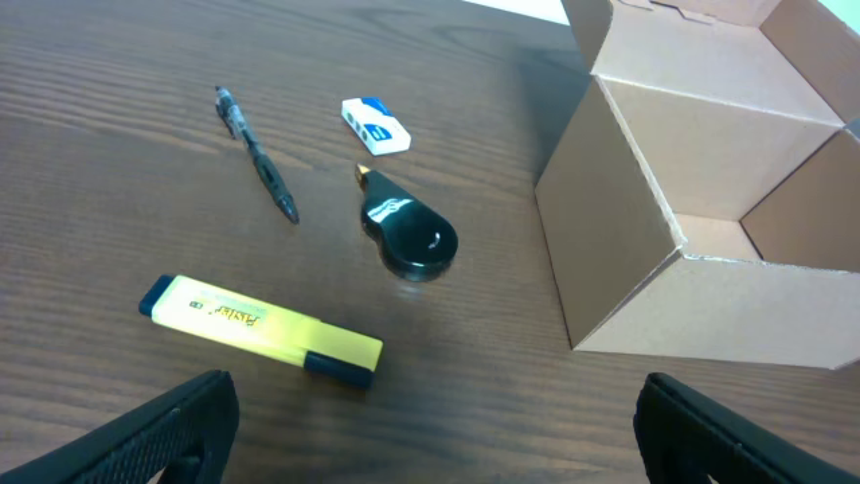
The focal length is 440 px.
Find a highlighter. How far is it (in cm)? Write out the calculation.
Position in the image: (186, 304)
Endpoints: (148, 292), (375, 365)
Size in pixels = √((375 − 148)² + (365 − 292)²) = 238 px
Actual size ≈ 11.4 cm
Depth = focal length × actual size ÷ size in pixels = 440 × 11.4 ÷ 238 = 21.1 cm
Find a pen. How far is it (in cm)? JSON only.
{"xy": [225, 106], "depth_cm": 30.9}
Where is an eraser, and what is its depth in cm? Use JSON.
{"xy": [380, 132], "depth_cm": 31.5}
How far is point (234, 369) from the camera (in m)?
0.21
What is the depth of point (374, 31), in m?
0.44
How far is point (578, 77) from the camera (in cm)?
47.6
